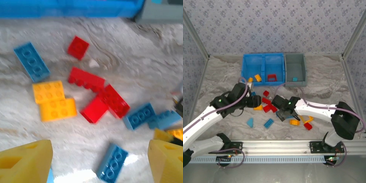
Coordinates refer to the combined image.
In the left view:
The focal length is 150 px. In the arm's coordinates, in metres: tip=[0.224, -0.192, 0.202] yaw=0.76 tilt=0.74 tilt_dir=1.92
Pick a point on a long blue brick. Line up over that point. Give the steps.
Long blue brick: pixel (31, 66)
Spot straight below the gripper: (64, 132)
Offset right in the image ~ -0.061 m
Offset up in the image ~ 0.107 m
Image right, in the arm's axes = (cos(yaw), sin(yaw)) = (cos(0.76), sin(0.76)) = (0.725, 0.689)
Image up, in the arm's axes = (-sin(yaw), cos(yaw)) = (-0.689, 0.725)
Move = offset right * image right + offset up * image up = -0.061 * (0.725, 0.689) + 0.107 * (-0.689, 0.725) = (-0.118, 0.036) m
Target = tip + move = (0.224, -0.192) + (-0.118, 0.036) = (0.106, -0.156) m
Length of the move = sqrt((-0.118)**2 + 0.036**2) = 0.123 m
Lined up already (within 0.02 m)? 0.123 >= 0.02, so no
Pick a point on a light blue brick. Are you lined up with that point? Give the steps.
Light blue brick: pixel (112, 162)
Spot straight below the gripper: (64, 132)
Offset right in the image ~ 0.084 m
Offset up in the image ~ -0.051 m
Image right, in the arm's axes = (cos(yaw), sin(yaw)) = (cos(0.76), sin(0.76)) = (0.725, 0.689)
Image up, in the arm's axes = (-sin(yaw), cos(yaw)) = (-0.689, 0.725)
Move = offset right * image right + offset up * image up = 0.084 * (0.725, 0.689) + (-0.051) * (-0.689, 0.725) = (0.096, 0.021) m
Target = tip + move = (0.224, -0.192) + (0.096, 0.021) = (0.320, -0.171) m
Length of the move = sqrt(0.096**2 + 0.021**2) = 0.098 m
Lined up (within 0.02 m)? 0.098 >= 0.02, so no
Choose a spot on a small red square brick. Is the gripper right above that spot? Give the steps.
Small red square brick: pixel (78, 47)
Spot straight below the gripper: (64, 132)
Offset right in the image ~ 0.016 m
Offset up in the image ~ 0.156 m
Image right, in the arm's axes = (cos(yaw), sin(yaw)) = (cos(0.76), sin(0.76)) = (0.725, 0.689)
Image up, in the arm's axes = (-sin(yaw), cos(yaw)) = (-0.689, 0.725)
Move = offset right * image right + offset up * image up = 0.016 * (0.725, 0.689) + 0.156 * (-0.689, 0.725) = (-0.096, 0.124) m
Target = tip + move = (0.224, -0.192) + (-0.096, 0.124) = (0.128, -0.068) m
Length of the move = sqrt((-0.096)**2 + 0.124**2) = 0.157 m
Lined up (within 0.02 m)? 0.157 >= 0.02, so no
